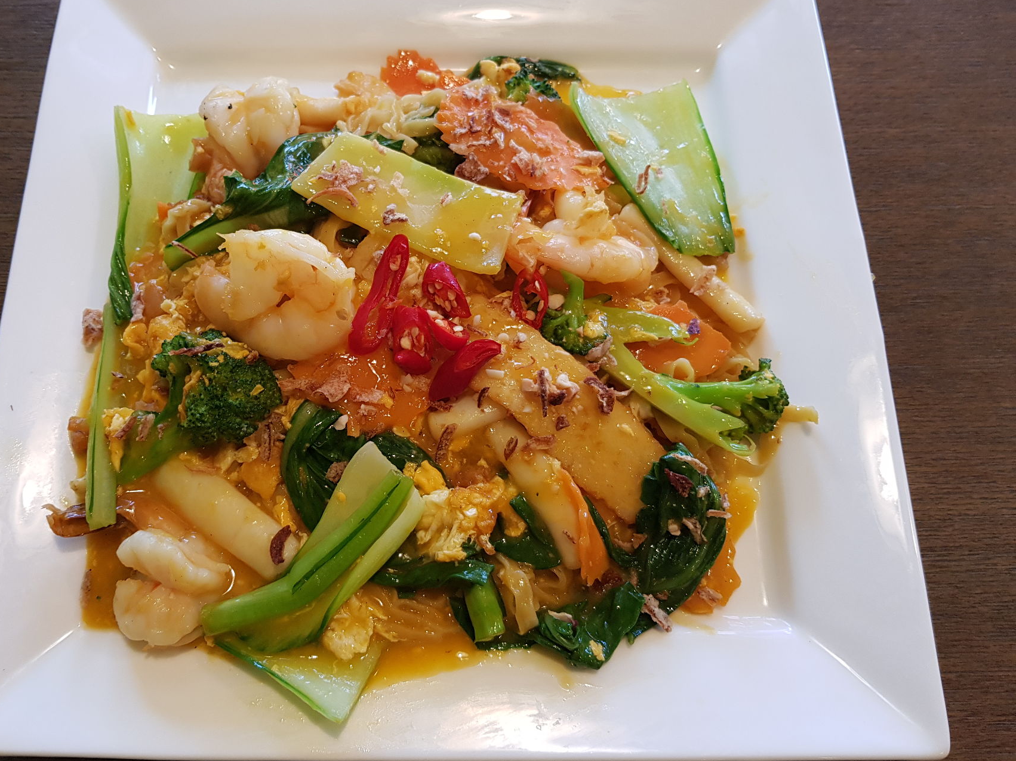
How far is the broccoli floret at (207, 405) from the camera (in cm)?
26.9
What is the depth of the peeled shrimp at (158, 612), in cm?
26.0
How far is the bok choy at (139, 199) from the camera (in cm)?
28.7
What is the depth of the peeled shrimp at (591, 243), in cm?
28.4
